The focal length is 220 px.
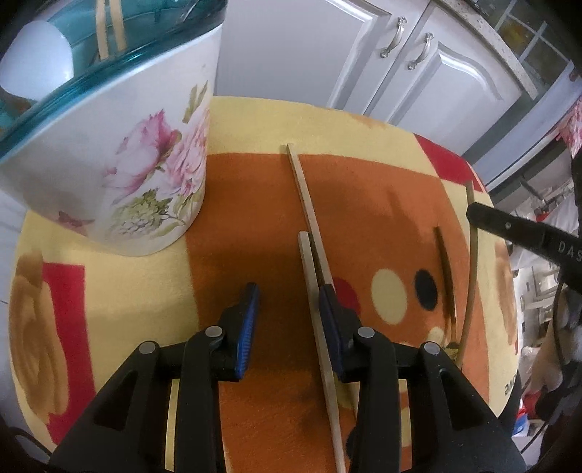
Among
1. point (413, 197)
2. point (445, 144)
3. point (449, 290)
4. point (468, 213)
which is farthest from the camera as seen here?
point (445, 144)

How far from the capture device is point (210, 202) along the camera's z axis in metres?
0.143

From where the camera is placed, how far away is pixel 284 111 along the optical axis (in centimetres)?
19.3

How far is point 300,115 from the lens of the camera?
19.4cm

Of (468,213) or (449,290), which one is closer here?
(468,213)

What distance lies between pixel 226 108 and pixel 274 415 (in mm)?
244

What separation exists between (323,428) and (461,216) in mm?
247

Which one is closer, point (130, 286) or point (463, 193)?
point (130, 286)

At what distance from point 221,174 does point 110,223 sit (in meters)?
0.096

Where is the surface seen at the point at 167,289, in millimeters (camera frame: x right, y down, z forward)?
(-71, 30, 116)

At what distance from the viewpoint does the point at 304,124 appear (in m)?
0.190

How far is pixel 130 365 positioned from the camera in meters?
0.054

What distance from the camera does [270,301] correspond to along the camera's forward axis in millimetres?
128

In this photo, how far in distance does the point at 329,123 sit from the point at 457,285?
7.82 inches

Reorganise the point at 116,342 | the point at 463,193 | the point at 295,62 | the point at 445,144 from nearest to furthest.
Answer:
the point at 116,342, the point at 463,193, the point at 295,62, the point at 445,144

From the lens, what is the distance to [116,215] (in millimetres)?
67

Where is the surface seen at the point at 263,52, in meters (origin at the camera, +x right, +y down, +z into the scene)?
(-0.044, -0.340, 0.305)

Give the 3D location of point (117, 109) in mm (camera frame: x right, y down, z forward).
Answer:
(-40, -30, 34)

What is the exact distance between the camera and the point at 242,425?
9.5 cm

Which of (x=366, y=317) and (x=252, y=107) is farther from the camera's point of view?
(x=252, y=107)

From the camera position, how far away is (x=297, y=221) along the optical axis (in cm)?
15.1

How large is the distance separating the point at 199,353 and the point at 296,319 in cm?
7.0
